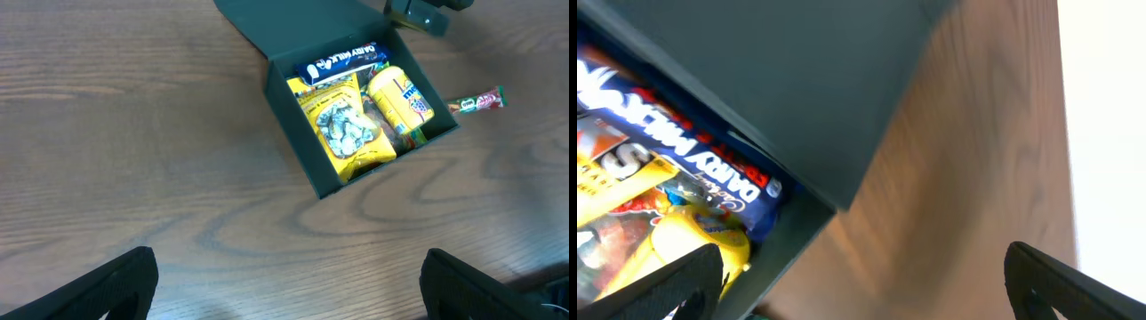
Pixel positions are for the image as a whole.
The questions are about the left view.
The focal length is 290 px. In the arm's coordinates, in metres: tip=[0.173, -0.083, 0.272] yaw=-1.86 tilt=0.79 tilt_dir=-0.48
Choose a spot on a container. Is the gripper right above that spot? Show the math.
Container: at (286, 120)
Spot straight below the gripper: (240, 256)
Offset right in the picture ~ 0.051 m
Offset up in the picture ~ 0.179 m
Picture right, in the arm's axes = (cos(yaw), sin(yaw)) = (cos(-1.86), sin(-1.86)) = (-0.285, -0.958)
Picture up, in the arm's axes = (-sin(yaw), cos(yaw)) = (0.958, -0.285)
Move = offset right * picture right + offset up * picture up = 0.051 * (-0.285, -0.958) + 0.179 * (0.958, -0.285) = (0.157, -0.100) m
Target = tip + move = (0.173, -0.083) + (0.157, -0.100) = (0.330, -0.183) m
Distance to move = sqrt(0.157**2 + (-0.100)**2) = 0.186 m
Lined up (within 0.02 m)? 0.186 >= 0.02, so no
